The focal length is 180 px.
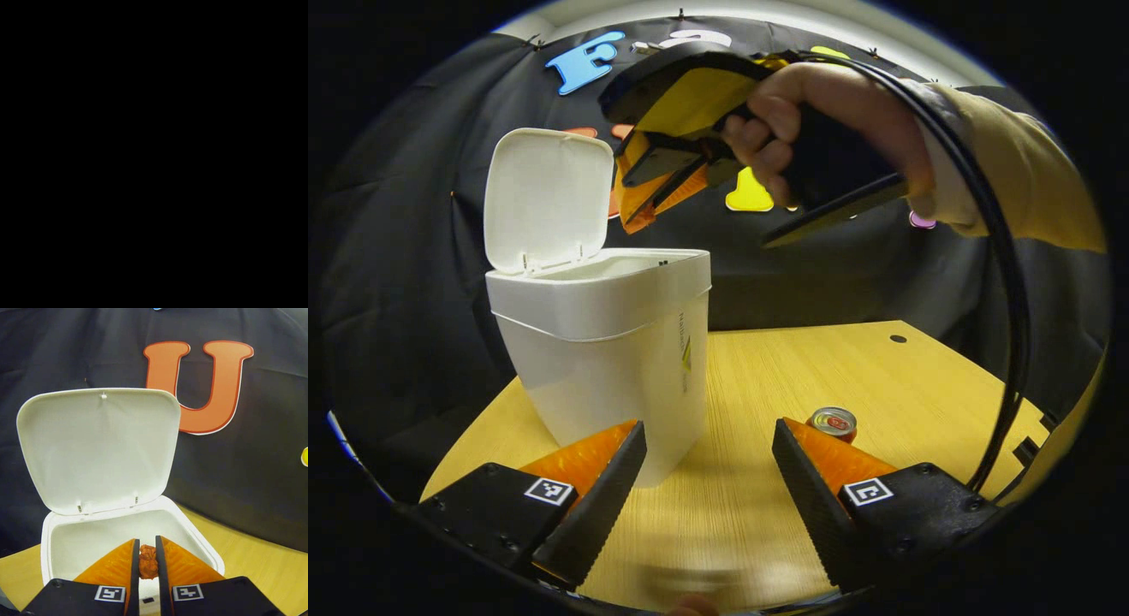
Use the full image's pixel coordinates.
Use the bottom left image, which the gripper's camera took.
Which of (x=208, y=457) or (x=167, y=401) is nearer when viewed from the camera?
(x=167, y=401)

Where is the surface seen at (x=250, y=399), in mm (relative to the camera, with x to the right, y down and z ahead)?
(226, -166, 343)

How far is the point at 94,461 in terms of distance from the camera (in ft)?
0.695

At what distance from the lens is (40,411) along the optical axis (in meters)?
0.150

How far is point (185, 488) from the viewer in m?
0.551

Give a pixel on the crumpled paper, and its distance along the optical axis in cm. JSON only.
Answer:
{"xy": [147, 562], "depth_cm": 10.4}

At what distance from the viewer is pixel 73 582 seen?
2.53 inches

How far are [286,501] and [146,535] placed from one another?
360 millimetres

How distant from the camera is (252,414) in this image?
1.154 ft

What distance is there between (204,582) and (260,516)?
45.0 centimetres

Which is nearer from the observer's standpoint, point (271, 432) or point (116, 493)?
point (116, 493)

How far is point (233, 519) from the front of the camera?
48.7 centimetres

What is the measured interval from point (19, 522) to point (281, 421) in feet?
3.673

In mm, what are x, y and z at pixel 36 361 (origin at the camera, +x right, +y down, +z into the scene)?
(-453, -446, 457)

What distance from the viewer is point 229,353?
33.6cm

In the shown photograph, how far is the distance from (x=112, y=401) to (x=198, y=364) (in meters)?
0.356

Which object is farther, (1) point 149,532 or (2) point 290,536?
(2) point 290,536

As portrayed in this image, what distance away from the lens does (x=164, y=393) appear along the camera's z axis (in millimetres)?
196
